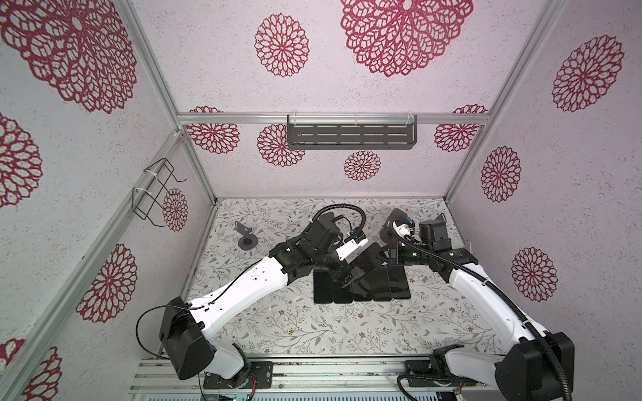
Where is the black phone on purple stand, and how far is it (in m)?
(324, 290), 0.926 m
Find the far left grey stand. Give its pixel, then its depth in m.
(248, 241), 1.064 m
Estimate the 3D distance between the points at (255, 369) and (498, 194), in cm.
105.4
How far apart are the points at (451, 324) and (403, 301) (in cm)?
17.0
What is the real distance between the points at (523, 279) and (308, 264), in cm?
77.2
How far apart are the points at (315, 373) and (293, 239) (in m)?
0.469
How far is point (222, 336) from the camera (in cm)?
83.1
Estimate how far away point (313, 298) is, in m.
0.910
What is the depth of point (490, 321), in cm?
48.3
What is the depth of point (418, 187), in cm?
125.5
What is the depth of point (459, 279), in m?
0.542
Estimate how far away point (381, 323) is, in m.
0.858
